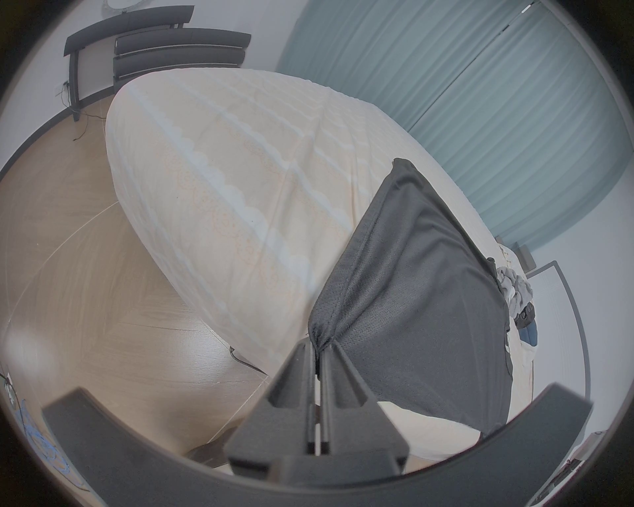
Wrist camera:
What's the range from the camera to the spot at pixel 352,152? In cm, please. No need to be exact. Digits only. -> 26
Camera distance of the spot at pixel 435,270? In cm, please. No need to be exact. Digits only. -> 22
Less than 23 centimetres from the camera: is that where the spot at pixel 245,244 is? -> Yes.
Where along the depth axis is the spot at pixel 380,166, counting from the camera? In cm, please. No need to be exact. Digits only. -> 29
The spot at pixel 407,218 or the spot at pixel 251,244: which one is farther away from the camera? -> spot at pixel 407,218
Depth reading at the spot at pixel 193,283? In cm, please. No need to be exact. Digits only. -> 14
